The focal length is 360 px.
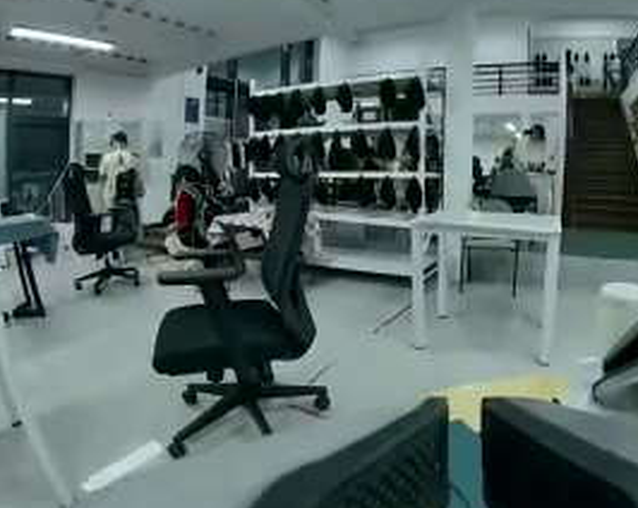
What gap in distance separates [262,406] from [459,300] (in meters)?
1.642

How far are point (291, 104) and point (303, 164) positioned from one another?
232.5 centimetres

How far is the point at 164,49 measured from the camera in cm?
488.1

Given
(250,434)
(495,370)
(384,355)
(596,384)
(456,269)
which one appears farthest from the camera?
(456,269)

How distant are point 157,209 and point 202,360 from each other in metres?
5.209

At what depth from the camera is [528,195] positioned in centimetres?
298.9

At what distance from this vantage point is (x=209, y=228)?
319.2 cm

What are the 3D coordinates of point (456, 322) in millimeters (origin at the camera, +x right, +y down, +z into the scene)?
(886, 472, 2273)

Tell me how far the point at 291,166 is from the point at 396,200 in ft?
6.025

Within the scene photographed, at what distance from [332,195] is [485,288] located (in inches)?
65.46

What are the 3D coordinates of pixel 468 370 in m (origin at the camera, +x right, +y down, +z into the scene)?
(0.732, 0.618, 1.715)

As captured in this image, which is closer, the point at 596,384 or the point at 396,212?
the point at 596,384

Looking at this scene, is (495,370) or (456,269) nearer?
(495,370)

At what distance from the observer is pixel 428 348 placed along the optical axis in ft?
6.528

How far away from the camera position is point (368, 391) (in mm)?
1676

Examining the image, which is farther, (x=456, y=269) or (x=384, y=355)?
(x=456, y=269)

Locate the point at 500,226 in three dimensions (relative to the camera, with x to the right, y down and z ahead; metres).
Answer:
(0.869, -0.131, 1.608)

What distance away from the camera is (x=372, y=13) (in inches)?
130.87

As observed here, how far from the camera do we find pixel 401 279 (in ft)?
10.722

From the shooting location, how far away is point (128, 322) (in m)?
2.702

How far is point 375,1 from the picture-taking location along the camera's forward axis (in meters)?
3.274

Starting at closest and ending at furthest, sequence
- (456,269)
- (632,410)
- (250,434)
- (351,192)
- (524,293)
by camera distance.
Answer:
(632,410)
(250,434)
(524,293)
(456,269)
(351,192)

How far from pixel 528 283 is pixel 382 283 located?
129.6 cm
